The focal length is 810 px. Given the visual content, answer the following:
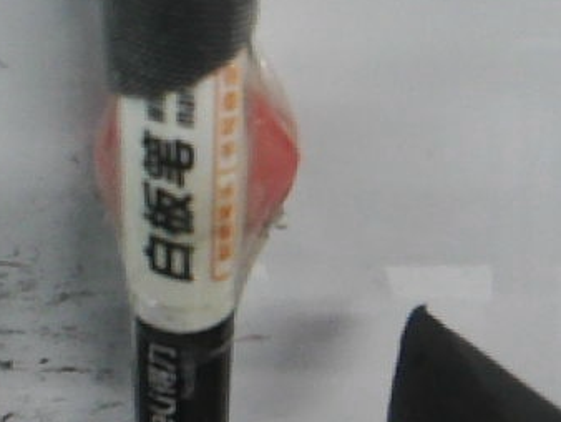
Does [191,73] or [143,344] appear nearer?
[191,73]

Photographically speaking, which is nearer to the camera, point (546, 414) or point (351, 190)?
point (546, 414)

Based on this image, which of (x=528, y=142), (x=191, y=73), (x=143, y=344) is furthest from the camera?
(x=528, y=142)

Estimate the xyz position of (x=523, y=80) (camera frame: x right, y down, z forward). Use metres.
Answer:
(0.036, -0.020, 0.127)

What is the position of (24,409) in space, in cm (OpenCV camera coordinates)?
(-4.8, 3.8, 15.1)

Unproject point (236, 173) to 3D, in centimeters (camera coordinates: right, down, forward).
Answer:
(-0.5, -0.5, 10.1)

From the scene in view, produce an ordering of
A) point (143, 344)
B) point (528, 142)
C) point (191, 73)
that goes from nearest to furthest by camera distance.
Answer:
1. point (191, 73)
2. point (143, 344)
3. point (528, 142)

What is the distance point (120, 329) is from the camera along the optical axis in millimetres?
144

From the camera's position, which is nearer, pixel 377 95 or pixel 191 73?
pixel 191 73

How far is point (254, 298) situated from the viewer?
0.473ft

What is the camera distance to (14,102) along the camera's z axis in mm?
116

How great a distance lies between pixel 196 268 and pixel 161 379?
0.066 feet

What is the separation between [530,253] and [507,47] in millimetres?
40

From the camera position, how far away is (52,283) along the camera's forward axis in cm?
13.6

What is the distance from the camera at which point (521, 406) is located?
9.3 cm

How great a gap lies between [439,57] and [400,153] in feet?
0.055

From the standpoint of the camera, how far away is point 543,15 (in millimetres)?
122

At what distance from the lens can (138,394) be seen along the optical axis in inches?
4.72

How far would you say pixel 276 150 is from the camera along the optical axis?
11.3 cm

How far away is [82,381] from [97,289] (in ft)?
0.072

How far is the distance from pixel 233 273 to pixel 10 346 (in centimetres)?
5.5

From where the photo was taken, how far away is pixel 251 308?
0.145 metres

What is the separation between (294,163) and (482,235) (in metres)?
0.042
